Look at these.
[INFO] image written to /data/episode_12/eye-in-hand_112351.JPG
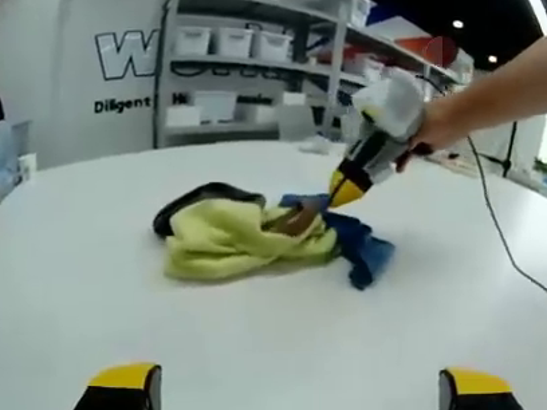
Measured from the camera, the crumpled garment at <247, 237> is 32 cm away.
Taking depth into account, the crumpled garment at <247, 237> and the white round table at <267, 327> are 11 cm apart.
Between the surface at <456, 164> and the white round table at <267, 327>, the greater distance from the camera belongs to the surface at <456, 164>.
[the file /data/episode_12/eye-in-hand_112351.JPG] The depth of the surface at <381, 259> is 34 cm.
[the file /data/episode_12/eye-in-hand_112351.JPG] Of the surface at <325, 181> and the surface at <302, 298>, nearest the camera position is the surface at <302, 298>.
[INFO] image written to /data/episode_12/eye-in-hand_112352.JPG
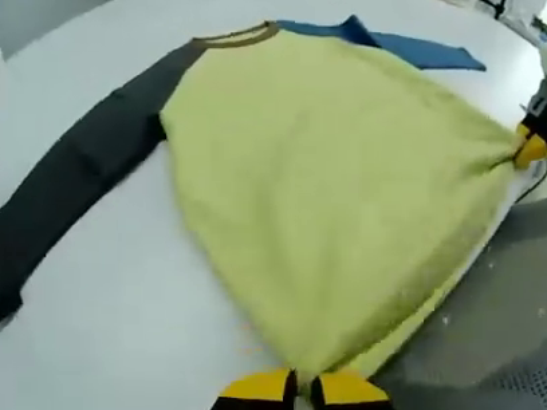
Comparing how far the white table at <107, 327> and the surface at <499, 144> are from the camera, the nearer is the white table at <107, 327>.
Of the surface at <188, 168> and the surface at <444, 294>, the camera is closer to the surface at <444, 294>.
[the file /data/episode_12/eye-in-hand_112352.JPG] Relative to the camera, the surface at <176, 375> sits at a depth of 14 cm.
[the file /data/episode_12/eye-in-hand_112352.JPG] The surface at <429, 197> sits 21 cm from the camera.
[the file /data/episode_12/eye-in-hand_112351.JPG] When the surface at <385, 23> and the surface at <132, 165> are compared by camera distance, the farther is the surface at <385, 23>.
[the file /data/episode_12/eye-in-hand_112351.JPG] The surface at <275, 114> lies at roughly 238 cm from the camera.
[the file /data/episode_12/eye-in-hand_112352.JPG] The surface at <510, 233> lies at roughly 21 cm from the camera.
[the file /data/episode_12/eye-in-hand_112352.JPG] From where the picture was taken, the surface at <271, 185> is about 21 cm away.
